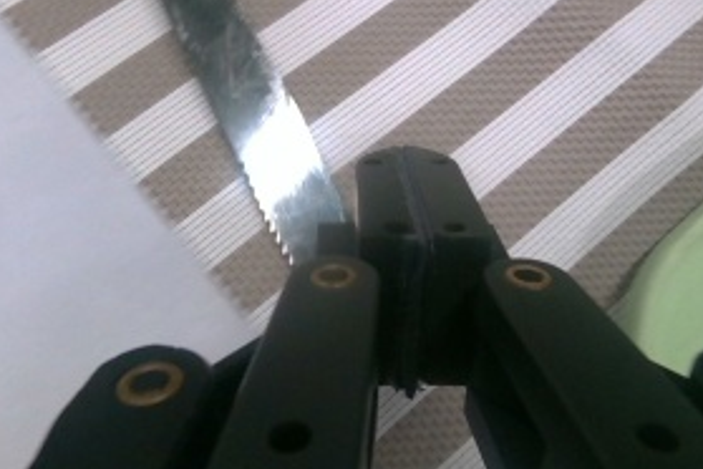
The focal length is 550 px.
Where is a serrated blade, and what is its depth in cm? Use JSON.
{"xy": [245, 97], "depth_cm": 11.0}
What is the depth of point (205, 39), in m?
0.111
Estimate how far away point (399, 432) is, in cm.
10.4
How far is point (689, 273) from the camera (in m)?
0.108
